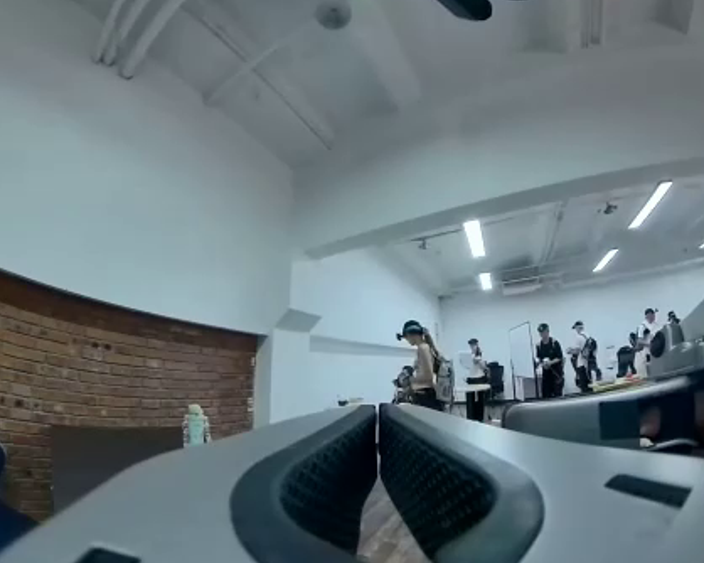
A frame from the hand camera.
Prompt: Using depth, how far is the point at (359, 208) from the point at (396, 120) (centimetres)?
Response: ~94.7cm.

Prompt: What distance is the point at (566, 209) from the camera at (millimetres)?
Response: ~3178mm.

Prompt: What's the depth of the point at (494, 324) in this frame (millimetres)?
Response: ~5480mm.

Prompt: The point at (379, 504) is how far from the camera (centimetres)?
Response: ~185.4cm.

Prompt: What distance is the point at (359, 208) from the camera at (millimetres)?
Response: ~2035mm.

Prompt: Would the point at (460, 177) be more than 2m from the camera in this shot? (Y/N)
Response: N.

